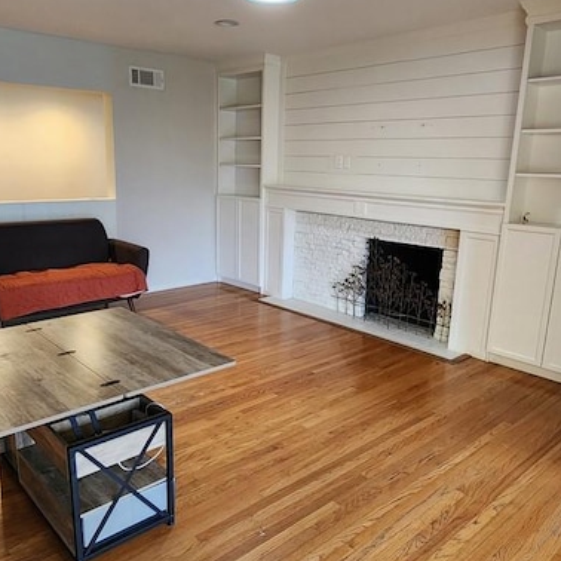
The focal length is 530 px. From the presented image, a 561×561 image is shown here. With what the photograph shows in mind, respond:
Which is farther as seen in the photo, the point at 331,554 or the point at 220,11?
the point at 220,11

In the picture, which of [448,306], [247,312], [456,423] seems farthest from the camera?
[247,312]

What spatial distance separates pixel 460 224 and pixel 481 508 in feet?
7.38

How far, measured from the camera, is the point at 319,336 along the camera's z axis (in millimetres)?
4482

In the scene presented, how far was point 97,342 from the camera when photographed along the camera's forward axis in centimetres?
230

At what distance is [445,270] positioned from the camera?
428 centimetres

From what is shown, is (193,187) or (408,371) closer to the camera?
(408,371)

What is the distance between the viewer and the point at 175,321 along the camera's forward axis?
4756 millimetres

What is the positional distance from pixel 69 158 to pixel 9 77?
2393 millimetres

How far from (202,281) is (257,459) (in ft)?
12.7

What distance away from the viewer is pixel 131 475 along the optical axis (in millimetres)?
1941

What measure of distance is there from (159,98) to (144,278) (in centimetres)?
198

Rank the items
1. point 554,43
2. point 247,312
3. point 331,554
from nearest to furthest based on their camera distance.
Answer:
point 331,554
point 554,43
point 247,312

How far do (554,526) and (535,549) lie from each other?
0.67 ft

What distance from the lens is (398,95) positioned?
177 inches

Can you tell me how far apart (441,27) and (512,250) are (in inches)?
70.0

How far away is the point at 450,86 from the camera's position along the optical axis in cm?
412

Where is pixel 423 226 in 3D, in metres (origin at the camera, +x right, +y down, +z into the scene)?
(1.15, -0.43, 4.30)

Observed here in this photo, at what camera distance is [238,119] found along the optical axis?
6141mm

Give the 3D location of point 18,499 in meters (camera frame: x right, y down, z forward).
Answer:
(-1.13, 0.94, 2.24)

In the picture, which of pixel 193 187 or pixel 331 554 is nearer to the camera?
pixel 331 554

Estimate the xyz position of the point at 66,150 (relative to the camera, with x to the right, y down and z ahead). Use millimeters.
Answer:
(-2767, -1668, 6830)

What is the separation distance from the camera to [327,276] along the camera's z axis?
5.32 m
